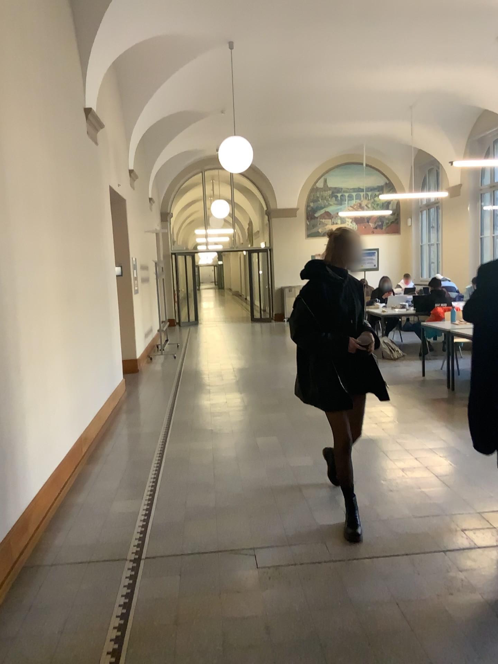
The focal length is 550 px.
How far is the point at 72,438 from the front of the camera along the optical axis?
4.38 metres

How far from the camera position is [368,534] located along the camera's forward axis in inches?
124

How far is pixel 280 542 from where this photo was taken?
10.1ft

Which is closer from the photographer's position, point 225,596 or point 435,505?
point 225,596

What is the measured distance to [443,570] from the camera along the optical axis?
2.75 metres

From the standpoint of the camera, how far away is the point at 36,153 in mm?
3719

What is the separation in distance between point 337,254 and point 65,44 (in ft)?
10.1

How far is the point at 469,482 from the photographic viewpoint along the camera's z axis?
12.5 ft

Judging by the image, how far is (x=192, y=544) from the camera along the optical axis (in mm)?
3100

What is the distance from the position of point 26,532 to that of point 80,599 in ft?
1.78

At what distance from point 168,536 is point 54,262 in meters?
2.12

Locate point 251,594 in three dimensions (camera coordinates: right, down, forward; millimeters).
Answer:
(17, 1276, 2617)

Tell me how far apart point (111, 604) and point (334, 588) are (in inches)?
41.5

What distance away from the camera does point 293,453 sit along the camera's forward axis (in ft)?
14.9

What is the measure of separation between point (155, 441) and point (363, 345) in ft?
7.85

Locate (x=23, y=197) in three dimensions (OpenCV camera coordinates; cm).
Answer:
(-137, -78, 337)

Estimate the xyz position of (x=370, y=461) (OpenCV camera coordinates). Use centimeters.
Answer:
(94, 105, 424)

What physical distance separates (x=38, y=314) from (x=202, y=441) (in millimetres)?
1966

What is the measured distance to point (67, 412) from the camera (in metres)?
4.23
